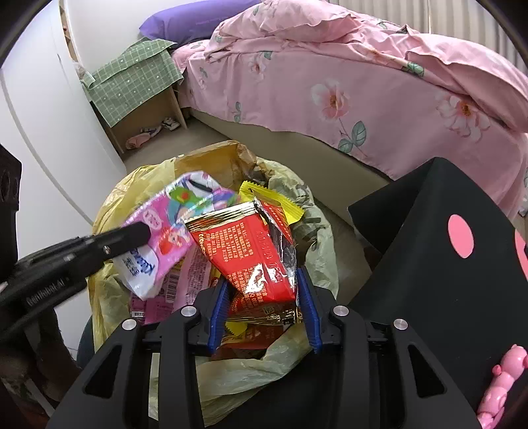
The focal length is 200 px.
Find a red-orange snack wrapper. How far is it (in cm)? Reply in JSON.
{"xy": [253, 253], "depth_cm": 10.7}
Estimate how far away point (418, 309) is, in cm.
9.4
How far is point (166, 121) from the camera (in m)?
1.46
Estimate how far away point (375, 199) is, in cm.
33.6
